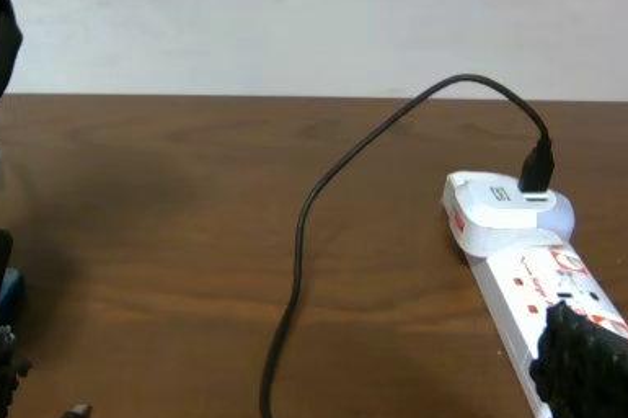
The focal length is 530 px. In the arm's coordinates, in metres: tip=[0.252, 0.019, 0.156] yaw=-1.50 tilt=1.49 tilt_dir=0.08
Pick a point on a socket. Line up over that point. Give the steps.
Socket: at (524, 263)
Spot straight below the gripper: below the picture
Gap right in the picture ≈ 0.152 m
Gap up in the picture ≈ 0.181 m
Picture right, in the arm's axes = (cos(yaw), sin(yaw)) = (cos(-1.50), sin(-1.50)) = (0.071, -0.997)
Picture up, in the arm's axes = (-sin(yaw), cos(yaw)) = (0.997, 0.071)
Move = gap right * picture right + gap up * picture up = 0.152 * (0.071, -0.997) + 0.181 * (0.997, 0.071) = (0.191, -0.139) m
New position = tip + move = (0.252, 0.019) + (0.191, -0.139) = (0.443, -0.120) m
Length of the move = sqrt(0.191^2 + (-0.139)^2) = 0.236 m
Lined up before moving (within 0.02 m)? 0.236 >= 0.02, so no
